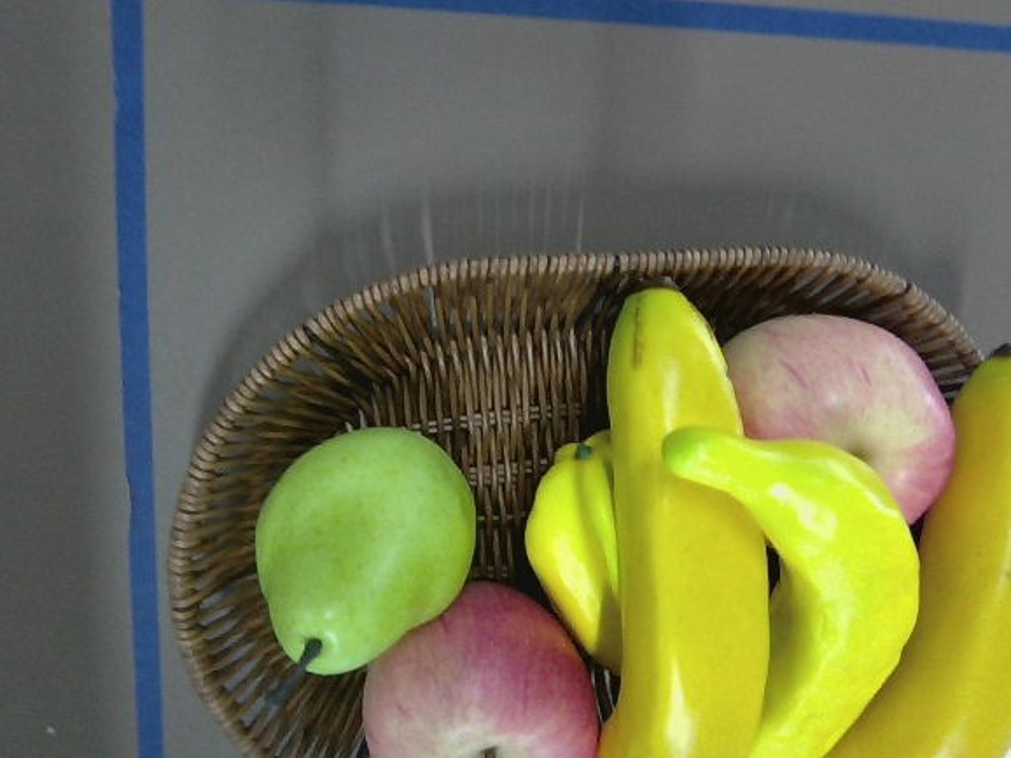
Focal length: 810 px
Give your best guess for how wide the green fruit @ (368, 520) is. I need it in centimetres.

7.6 cm

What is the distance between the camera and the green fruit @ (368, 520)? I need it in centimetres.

24.5 cm

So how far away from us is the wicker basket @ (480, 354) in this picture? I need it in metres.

0.302 m

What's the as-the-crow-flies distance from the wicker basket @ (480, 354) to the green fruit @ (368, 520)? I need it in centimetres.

8.3 cm

